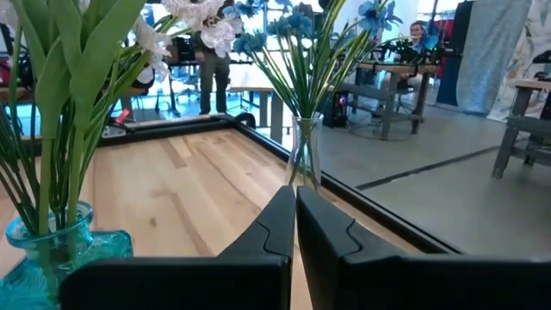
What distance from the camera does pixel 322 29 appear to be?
1.147 feet

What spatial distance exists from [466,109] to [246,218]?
5.227m

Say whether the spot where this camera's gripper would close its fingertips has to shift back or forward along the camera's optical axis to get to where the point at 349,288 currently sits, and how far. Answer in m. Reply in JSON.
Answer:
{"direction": "back", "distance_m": 0.052}

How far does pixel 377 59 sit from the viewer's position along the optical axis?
347.0 centimetres

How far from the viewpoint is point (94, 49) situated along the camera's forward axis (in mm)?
153

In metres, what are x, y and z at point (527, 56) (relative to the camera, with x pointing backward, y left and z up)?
(-3.736, -3.427, 1.298)

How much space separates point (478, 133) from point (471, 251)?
2.589 meters

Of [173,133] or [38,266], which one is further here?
[173,133]

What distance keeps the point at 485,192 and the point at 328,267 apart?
2.650m

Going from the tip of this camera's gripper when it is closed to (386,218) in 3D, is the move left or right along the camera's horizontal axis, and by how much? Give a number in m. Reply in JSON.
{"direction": "right", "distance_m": 0.146}

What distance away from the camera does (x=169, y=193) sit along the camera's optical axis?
464 mm

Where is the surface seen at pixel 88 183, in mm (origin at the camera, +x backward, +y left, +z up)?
(-487, 325, -55)

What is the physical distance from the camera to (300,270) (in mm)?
311

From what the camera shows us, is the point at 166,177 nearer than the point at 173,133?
Yes

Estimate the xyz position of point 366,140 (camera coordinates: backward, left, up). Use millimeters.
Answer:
(-3261, -1084, 140)

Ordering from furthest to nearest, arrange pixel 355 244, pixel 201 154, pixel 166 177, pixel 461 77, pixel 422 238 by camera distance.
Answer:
1. pixel 461 77
2. pixel 201 154
3. pixel 166 177
4. pixel 422 238
5. pixel 355 244

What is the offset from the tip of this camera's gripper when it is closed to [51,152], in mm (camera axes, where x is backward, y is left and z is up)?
(-64, 149, 18)

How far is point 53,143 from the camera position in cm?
17.2

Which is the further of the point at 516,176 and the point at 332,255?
the point at 516,176

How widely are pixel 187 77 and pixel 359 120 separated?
269.2 cm

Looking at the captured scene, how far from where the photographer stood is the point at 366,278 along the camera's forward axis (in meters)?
0.050

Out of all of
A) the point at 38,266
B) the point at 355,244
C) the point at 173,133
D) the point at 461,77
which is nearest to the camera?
the point at 355,244

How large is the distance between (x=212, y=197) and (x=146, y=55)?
30.8cm

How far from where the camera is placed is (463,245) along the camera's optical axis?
5.182 ft

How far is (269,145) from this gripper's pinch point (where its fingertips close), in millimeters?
545

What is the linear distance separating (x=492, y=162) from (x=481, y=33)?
2.620 metres

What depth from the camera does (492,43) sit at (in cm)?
406.2
